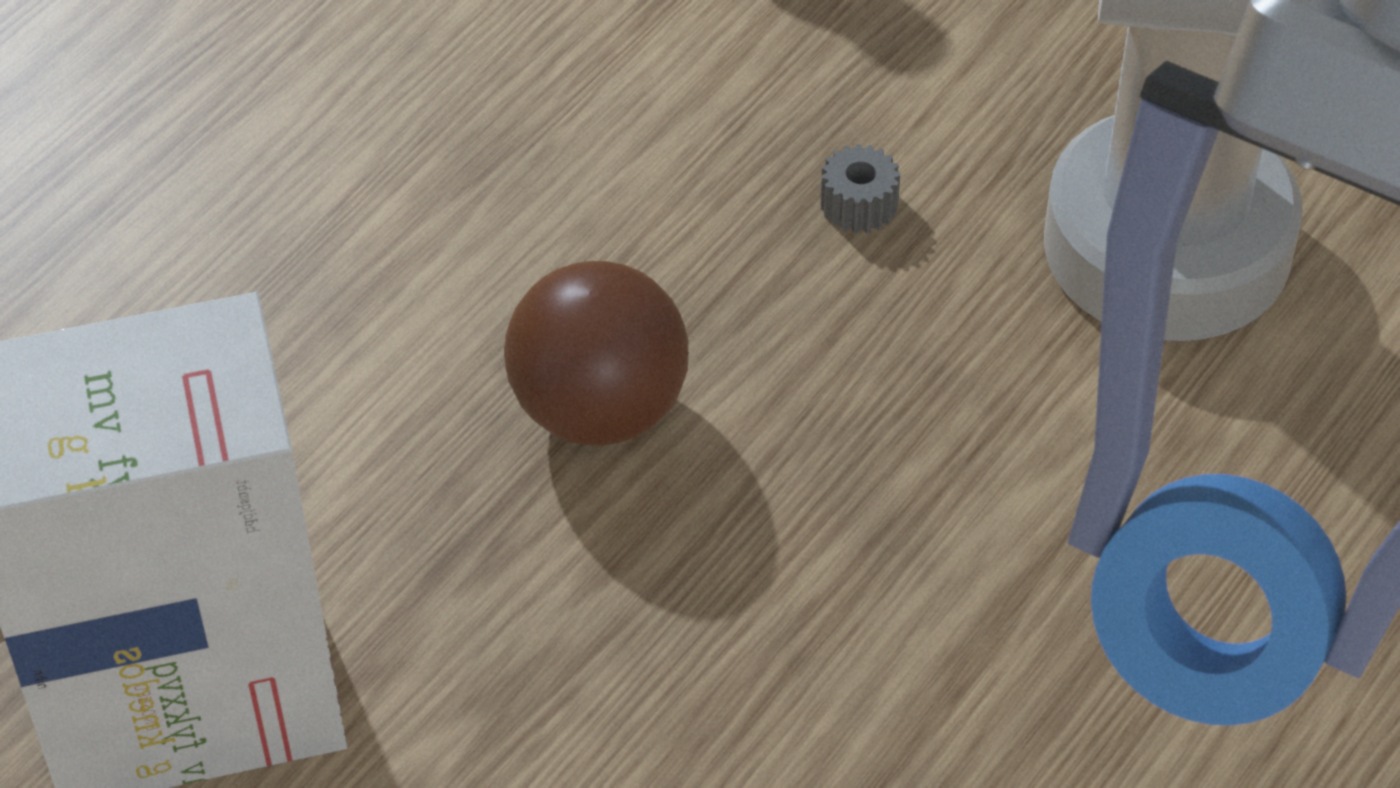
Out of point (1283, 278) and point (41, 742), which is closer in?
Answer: It looks like point (41, 742) is nearer.
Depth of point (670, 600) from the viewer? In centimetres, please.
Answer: 105.7 cm.
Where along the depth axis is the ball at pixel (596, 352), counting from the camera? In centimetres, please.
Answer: I'd estimate 105.0 cm.
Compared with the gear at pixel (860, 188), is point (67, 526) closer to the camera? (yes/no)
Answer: yes
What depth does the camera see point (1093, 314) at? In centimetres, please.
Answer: That's 113.0 cm.
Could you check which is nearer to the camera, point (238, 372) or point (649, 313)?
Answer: Should be point (238, 372).
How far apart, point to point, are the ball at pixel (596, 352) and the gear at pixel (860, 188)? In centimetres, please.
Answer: Approximately 15.5 cm.
